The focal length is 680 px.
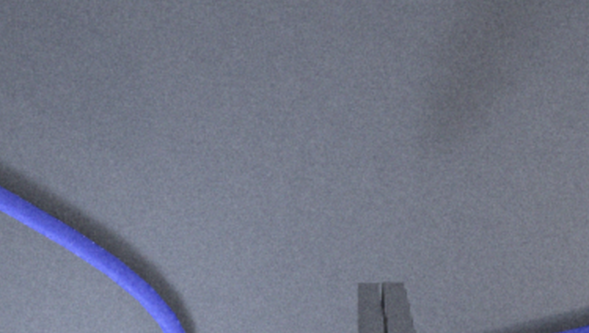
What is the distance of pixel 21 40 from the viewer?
17.0 centimetres

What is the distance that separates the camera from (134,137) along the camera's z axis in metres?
0.18

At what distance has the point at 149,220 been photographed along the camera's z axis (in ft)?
0.62

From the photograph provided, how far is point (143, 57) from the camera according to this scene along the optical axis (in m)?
0.17

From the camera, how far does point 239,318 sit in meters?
0.20

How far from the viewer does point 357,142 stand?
0.18 metres

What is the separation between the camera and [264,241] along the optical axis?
19.3 centimetres

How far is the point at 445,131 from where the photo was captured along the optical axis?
17.9 cm

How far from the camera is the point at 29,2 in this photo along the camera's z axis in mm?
166
